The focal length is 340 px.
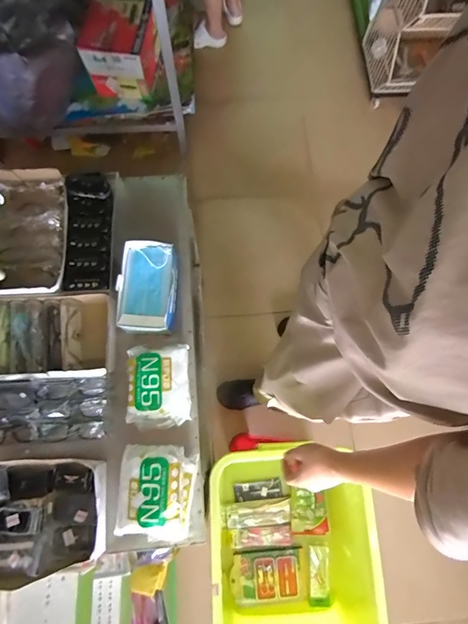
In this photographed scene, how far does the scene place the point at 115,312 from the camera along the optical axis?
28.09 inches

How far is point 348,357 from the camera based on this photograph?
1.444 feet

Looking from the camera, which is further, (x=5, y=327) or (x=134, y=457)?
(x=5, y=327)

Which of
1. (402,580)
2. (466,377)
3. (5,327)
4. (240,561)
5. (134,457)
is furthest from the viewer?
(402,580)

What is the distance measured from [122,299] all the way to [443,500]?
0.604 m

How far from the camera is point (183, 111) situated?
1560 mm

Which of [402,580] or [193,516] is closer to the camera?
[193,516]

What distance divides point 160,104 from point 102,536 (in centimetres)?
167.9

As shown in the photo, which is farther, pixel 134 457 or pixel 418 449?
pixel 134 457

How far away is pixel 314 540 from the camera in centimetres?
100.7

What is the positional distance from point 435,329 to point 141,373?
53.0cm

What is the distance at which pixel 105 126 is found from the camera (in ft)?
5.241

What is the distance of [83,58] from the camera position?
145.8 cm

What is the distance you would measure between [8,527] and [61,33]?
1.703 metres

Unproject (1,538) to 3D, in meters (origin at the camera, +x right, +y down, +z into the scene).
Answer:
(-0.415, 0.406, 0.610)

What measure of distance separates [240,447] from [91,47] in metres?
1.743

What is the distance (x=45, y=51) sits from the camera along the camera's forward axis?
1349mm

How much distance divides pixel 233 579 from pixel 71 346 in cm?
82.2

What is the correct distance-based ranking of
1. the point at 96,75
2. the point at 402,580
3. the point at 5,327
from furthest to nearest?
the point at 96,75 > the point at 402,580 > the point at 5,327

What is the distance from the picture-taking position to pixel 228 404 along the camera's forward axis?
4.726ft

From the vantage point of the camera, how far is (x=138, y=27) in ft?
4.891

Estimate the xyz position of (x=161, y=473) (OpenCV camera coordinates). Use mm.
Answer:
(-122, 272, 575)

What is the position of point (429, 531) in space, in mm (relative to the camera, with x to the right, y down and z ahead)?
(175, 197, 306)
